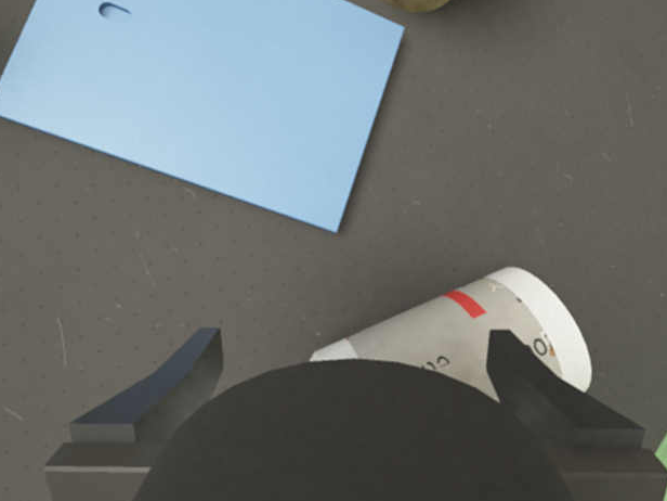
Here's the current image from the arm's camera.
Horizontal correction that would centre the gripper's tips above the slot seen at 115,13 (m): 0.175m
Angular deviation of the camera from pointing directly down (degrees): 10°
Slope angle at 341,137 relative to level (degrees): 0°
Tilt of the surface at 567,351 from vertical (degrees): 88°
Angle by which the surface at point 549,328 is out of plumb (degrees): 68°
